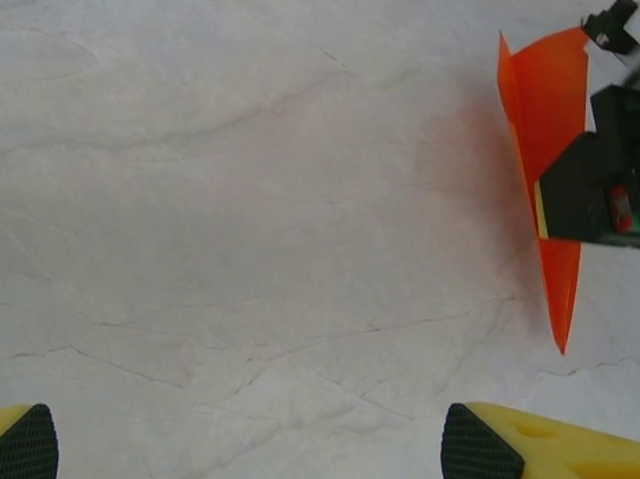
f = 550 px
<question>Should the end effector go left or right so it's aligned with the plane at (550,121)?</question>
<answer>right</answer>
<question>how far till the fingertips are even with the plane at (550,121)</question>
<answer>about 265 mm</answer>
